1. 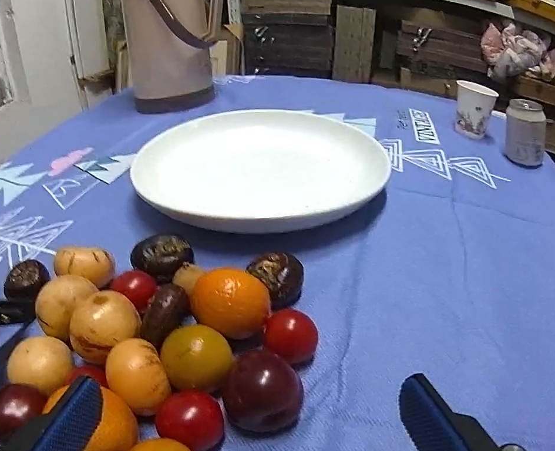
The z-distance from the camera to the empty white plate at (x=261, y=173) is 38 cm.
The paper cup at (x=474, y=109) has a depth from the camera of 49 cm.
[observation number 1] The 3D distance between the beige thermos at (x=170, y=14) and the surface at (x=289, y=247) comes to 47 cm.
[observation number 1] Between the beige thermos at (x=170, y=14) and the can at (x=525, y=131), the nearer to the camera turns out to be the can.
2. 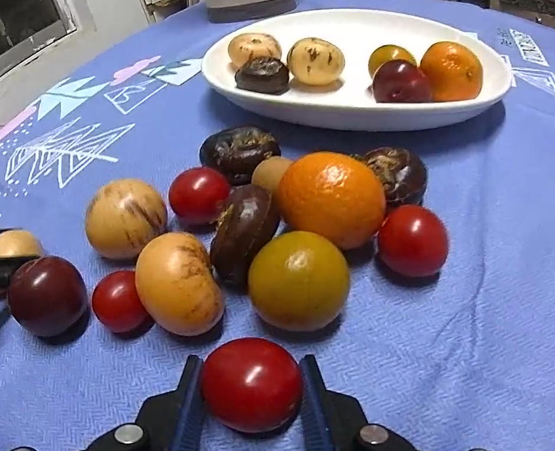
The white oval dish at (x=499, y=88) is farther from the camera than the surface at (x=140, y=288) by 8 cm.
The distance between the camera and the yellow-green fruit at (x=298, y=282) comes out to 12 cm.
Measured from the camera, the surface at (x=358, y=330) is 13 cm away.
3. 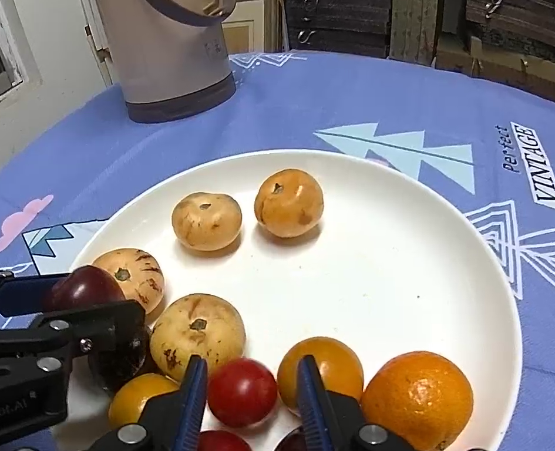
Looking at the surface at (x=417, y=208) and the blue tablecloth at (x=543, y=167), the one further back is the blue tablecloth at (x=543, y=167).
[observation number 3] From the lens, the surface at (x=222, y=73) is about 44 cm away.
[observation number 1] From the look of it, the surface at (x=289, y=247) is 28 cm from the camera.
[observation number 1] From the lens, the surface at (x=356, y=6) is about 129 cm away.
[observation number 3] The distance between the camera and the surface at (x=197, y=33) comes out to 38 cm.
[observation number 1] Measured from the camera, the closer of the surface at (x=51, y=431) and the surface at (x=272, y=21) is the surface at (x=51, y=431).
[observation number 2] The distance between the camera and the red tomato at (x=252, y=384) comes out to 10 cm.
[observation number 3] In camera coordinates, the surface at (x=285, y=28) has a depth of 126 cm.
